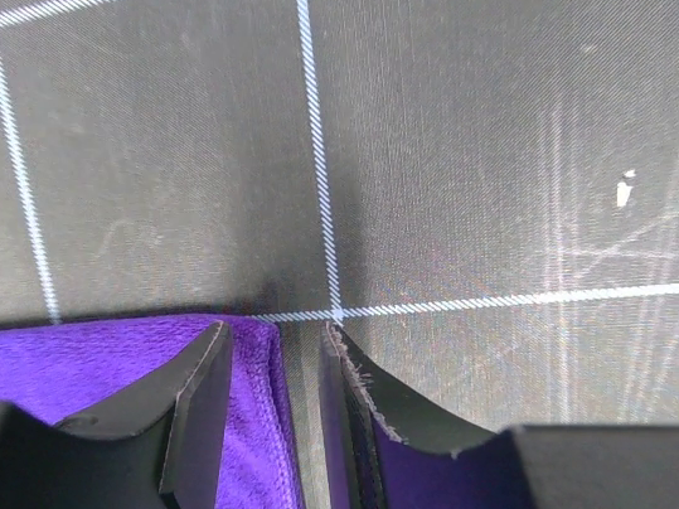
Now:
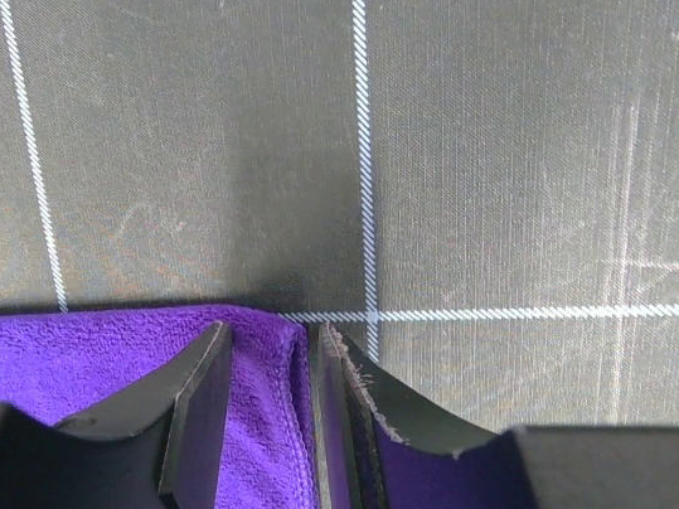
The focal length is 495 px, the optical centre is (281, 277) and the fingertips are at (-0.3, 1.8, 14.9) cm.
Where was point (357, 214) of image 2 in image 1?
[317, 220]
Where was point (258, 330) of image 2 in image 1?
[235, 331]
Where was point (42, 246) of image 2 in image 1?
[32, 264]
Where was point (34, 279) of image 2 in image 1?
[27, 295]
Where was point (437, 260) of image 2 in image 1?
[392, 258]
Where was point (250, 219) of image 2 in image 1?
[221, 230]
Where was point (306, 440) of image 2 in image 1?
[285, 432]
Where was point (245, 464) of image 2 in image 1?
[228, 458]
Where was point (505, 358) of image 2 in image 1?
[461, 346]
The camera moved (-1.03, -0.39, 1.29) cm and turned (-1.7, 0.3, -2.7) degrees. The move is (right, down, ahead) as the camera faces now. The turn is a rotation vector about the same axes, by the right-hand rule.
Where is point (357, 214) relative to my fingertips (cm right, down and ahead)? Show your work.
Same point in image 1: (317, 220)
Lens distortion: small
With the camera's turn undone = (317, 220) rotated by (1.7, -0.3, 2.7) degrees = (318, 207)
Shift in x = 318 - 357 = -39 px
Pixels from centre = 318 - 281 = 37 px
Depth = (focal length * move right - pixels from centre * move ahead) / shift = (495 * (-1.03) - 37 * 1.29) / (-39) = (-509.85 - 47.73) / (-39) = -557.58 / (-39) = 14.3 cm
Right of the camera = (x - centre x) * depth / focal length = (357 - 281) * 14.3 / 495 = 2.2 cm
Down from the camera = (y - centre y) * depth / focal length = (214 - 277) * 14.3 / 495 = -1.8 cm
From the fingertips = (right, down, depth) - fingertips = (2.2, -1.8, 14.3) - (-0.3, 1.8, 14.9) = (2.5, -3.6, -0.6) cm
Between the fingers? no
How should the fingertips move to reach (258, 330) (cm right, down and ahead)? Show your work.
Same point in image 1: (235, 331)
Lens distortion: small
With the camera's turn undone = (235, 331) rotated by (1.7, -0.3, 2.7) degrees = (230, 314)
Shift in x = 230 - 258 = -28 px
Pixels from centre = 230 - 281 = -51 px
Depth = (focal length * move right - pixels from centre * move ahead) / shift = (495 * (-1.03) - (-51) * 1.29) / (-28) = (-509.85 - (-65.79)) / (-28) = -444.06 / (-28) = 15.9 cm
Right of the camera = (x - centre x) * depth / focal length = (258 - 281) * 15.9 / 495 = -0.7 cm
Down from the camera = (y - centre y) * depth / focal length = (330 - 277) * 15.9 / 495 = 1.7 cm
From the fingertips = (right, down, depth) - fingertips = (-0.7, 1.7, 15.9) - (-0.3, 1.8, 14.9) = (-0.4, -0.1, 1.0) cm
Between the fingers? maybe
